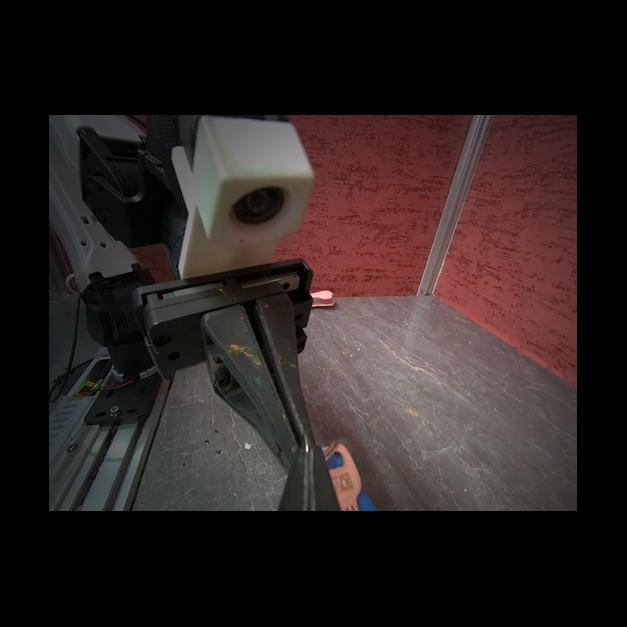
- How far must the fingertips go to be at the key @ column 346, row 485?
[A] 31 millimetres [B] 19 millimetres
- B
